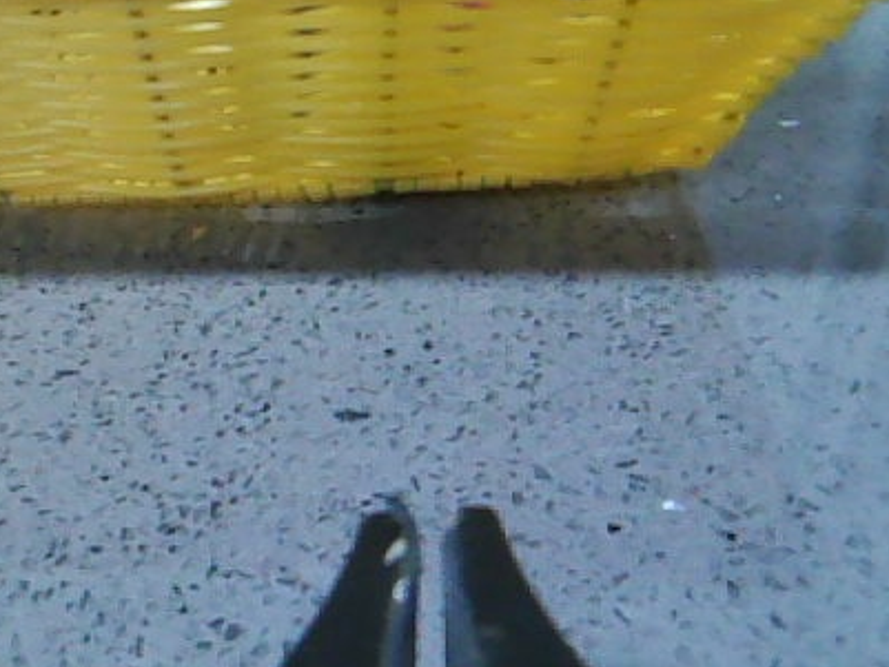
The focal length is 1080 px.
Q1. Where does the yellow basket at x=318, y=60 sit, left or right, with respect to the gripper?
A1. Left, that's it.

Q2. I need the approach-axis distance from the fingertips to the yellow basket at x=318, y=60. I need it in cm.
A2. Close to 8.8 cm.

